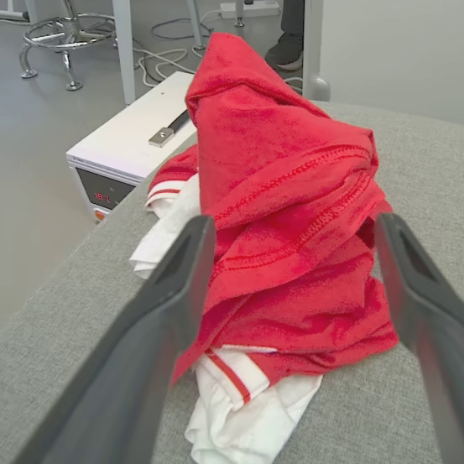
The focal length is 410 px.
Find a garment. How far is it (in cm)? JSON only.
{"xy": [281, 222], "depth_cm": 19.9}
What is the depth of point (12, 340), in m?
0.254
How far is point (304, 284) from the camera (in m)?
0.203
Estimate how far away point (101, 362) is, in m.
0.065
